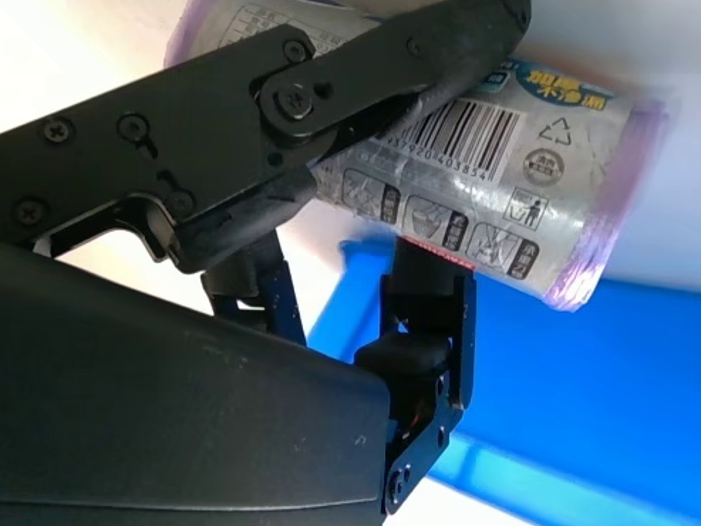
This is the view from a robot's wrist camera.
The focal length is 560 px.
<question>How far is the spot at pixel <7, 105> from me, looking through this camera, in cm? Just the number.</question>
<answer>36.5</answer>
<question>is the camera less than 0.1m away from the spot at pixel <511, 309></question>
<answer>No.</answer>
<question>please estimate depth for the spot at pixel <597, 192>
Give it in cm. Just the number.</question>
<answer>10.9</answer>
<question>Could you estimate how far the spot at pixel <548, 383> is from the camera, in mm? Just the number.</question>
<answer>195</answer>
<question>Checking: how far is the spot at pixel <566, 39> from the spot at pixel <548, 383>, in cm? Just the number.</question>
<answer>11.5</answer>
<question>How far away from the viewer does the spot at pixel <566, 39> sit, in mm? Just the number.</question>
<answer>132</answer>
